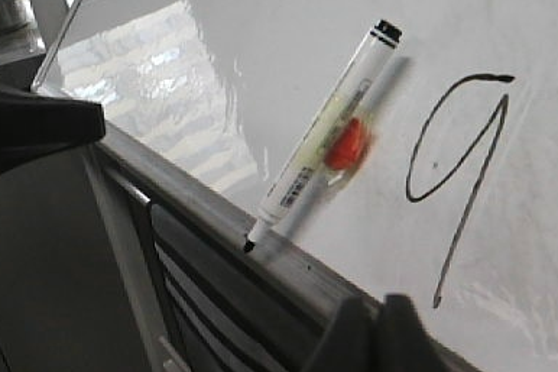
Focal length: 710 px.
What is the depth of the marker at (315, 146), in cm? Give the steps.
Real size ≈ 13.6 cm
Opposite edges: (251, 249), (391, 25)
Apparent size = √((391 − 251)² + (249 − 25)²) = 264 px
Depth = focal length × real size ÷ apparent size = 710 × 13.6 ÷ 264 = 36.6 cm
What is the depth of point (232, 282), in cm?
45.8
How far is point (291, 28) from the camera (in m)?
0.46
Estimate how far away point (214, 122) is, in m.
0.49
